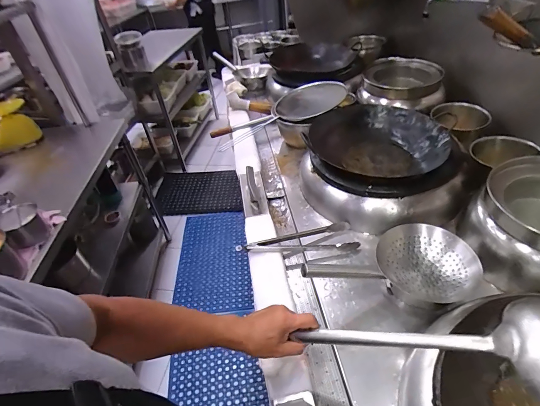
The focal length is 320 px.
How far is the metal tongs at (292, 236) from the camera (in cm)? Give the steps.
Edge pixels: (236, 247), (349, 224)
Actual size ≈ 33.6 cm
Size in pixels = sqrt((349 - 236)^2 + (247 - 224)^2) = 115 px
Distance = focal length * actual size / size in pixels = 320 * 33.6 / 115 = 93.5 cm
